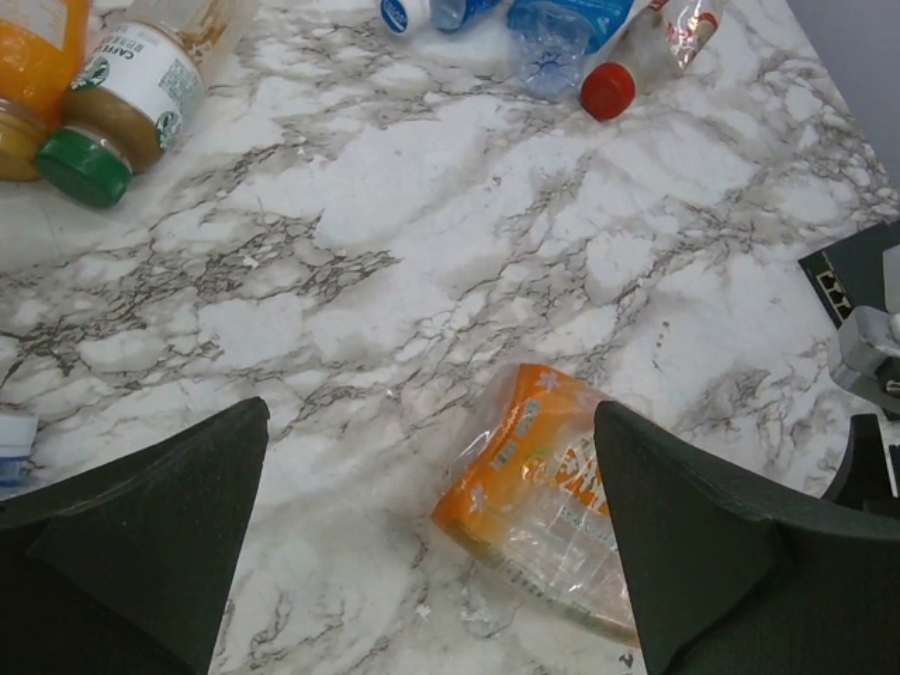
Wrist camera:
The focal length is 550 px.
If a detector's box slid from the orange bottle at pixel column 42, row 31 onto the blue-capped bottle at pixel column 557, row 34 by mistake, did it slide left or right?
=> Right.
Pushing the orange bottle at pixel column 42, row 31 in a straight line until it touches the blue-capped bottle at pixel column 557, row 34: which way does the orange bottle at pixel column 42, row 31 travel in the camera's view, right or left?
=> Right.
